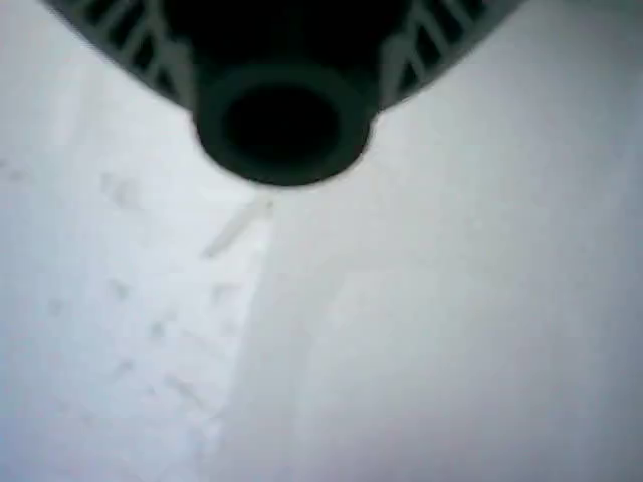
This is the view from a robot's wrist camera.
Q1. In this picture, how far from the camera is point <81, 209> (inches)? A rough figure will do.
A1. 9 inches.

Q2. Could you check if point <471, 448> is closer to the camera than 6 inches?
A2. No.

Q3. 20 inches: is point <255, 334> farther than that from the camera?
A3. No.

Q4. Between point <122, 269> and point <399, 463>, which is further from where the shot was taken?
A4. Point <399, 463>.

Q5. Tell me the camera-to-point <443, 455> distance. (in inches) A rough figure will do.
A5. 11 inches.

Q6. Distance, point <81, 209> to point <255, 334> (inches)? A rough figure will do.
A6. 4 inches.

